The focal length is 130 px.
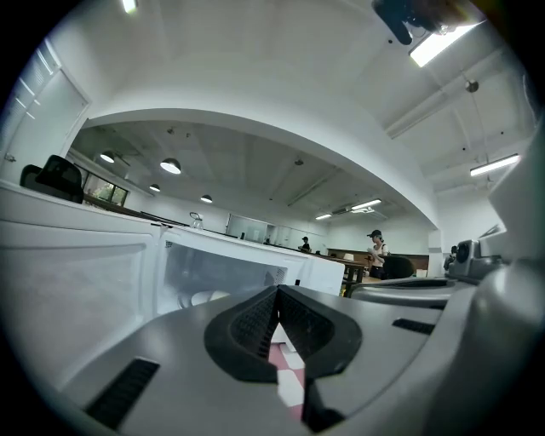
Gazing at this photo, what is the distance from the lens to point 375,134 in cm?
162.8

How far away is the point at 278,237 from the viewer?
199.49 inches

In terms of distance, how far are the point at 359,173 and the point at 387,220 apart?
394.8cm

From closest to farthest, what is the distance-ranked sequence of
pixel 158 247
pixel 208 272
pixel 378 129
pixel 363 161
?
pixel 158 247
pixel 208 272
pixel 363 161
pixel 378 129

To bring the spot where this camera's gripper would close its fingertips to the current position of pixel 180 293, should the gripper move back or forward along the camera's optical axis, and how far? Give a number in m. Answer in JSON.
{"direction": "forward", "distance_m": 0.196}

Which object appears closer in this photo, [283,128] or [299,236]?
[283,128]

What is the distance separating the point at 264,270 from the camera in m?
0.507

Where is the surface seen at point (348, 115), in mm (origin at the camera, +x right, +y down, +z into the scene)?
(1174, -1655, 1521)

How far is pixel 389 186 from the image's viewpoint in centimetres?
151.1

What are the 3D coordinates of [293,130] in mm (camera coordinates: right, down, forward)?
(206, -954, 1198)

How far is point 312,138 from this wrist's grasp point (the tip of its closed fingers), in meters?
1.538

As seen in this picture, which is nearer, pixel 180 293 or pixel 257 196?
pixel 180 293

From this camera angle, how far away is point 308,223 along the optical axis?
5.390 meters

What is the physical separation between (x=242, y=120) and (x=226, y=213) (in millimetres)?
4147

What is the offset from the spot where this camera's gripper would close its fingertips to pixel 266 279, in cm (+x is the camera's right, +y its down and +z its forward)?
(-3.3, 16.3, 33.4)

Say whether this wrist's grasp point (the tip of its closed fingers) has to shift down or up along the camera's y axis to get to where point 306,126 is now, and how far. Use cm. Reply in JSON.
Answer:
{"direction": "up", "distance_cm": 113.1}

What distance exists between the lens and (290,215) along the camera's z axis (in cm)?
532.9

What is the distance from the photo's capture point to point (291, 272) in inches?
11.32

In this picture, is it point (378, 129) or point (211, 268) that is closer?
point (211, 268)

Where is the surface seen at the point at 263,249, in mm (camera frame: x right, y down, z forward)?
(-23, 64, 275)

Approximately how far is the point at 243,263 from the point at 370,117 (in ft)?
9.886

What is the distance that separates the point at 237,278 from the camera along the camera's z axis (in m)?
0.487

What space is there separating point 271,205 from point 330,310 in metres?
5.216

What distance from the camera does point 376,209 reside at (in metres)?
3.976

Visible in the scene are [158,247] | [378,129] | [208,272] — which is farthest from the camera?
[378,129]

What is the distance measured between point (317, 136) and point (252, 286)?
155.7 centimetres

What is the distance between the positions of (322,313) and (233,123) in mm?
1622
